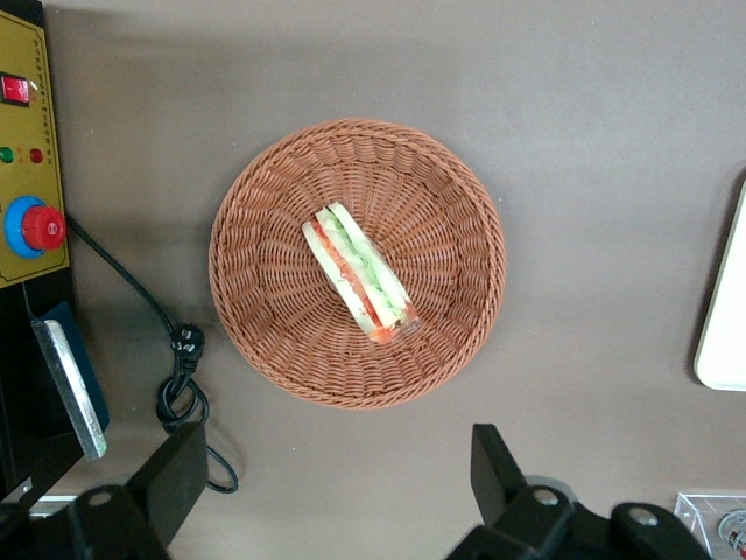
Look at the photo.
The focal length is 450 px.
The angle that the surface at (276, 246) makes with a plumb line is 86 degrees.
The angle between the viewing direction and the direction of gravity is 14 degrees.
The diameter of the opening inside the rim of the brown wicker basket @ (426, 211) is 11 in.
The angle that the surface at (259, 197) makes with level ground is 59 degrees.
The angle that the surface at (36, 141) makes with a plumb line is 2 degrees.
